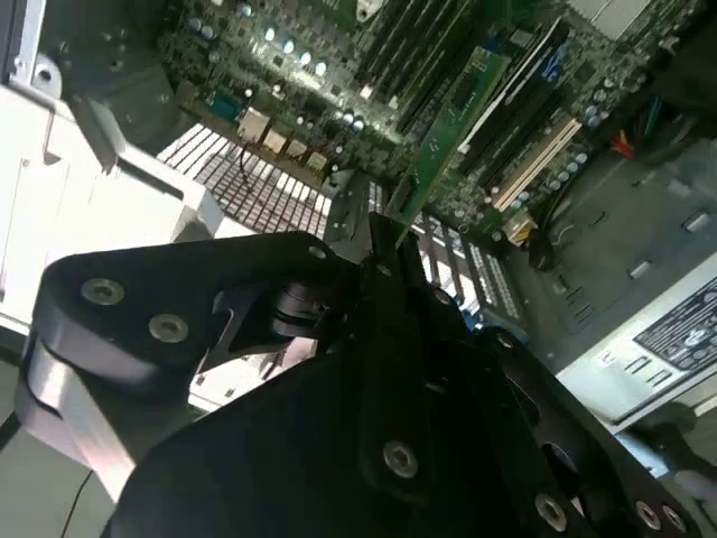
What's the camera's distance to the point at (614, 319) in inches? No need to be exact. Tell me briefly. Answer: Approximately 10 inches.
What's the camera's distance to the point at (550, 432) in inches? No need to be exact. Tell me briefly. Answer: Approximately 4 inches.
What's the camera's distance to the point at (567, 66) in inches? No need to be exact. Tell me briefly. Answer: Approximately 12 inches.
